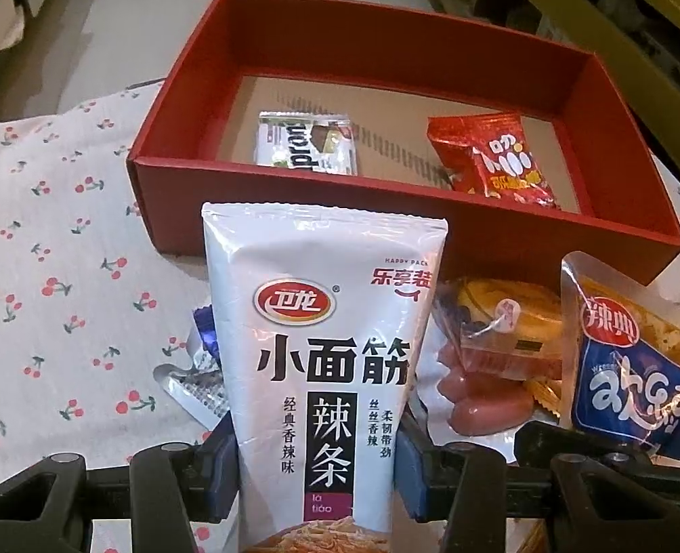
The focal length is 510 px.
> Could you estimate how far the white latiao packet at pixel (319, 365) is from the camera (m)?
around 0.136 meters
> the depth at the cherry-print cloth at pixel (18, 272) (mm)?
around 247 millimeters
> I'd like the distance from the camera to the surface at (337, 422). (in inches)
around 5.3 inches
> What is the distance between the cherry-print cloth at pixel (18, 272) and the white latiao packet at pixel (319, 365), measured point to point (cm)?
around 21.0 centimeters
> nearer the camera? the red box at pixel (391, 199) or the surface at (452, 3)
the red box at pixel (391, 199)
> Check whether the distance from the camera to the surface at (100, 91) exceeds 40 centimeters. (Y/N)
Y
